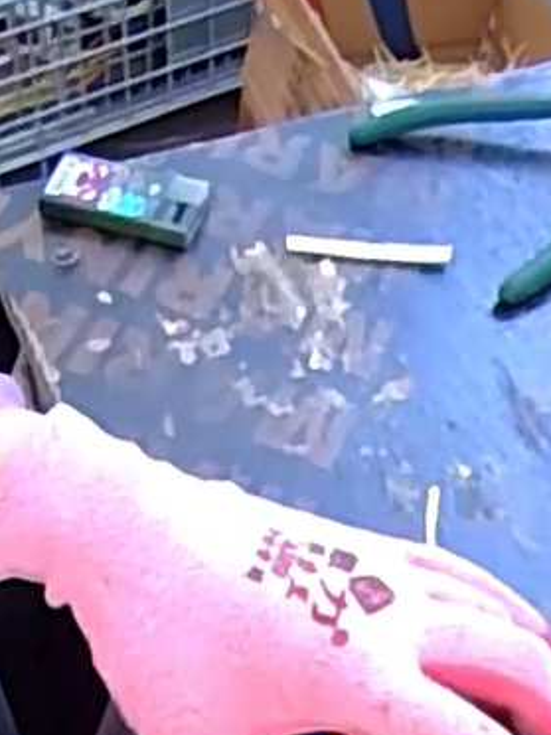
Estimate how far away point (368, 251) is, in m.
0.540
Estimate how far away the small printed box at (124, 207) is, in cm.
56.4
